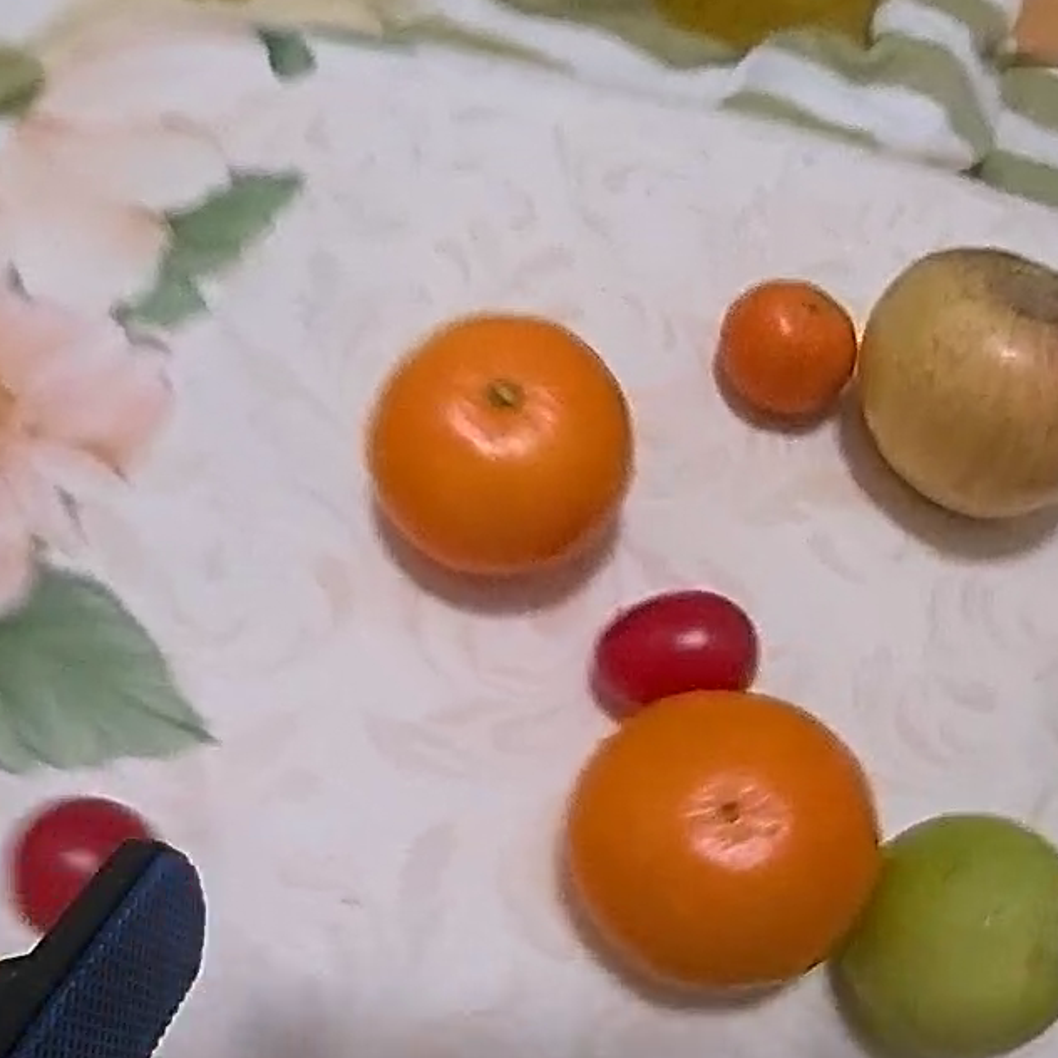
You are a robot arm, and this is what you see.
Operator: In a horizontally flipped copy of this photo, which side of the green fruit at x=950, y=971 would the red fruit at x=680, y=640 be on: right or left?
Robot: Right
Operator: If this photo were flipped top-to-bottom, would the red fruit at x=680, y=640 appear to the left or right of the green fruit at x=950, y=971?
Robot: Left
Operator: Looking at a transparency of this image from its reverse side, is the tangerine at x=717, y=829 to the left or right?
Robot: Left
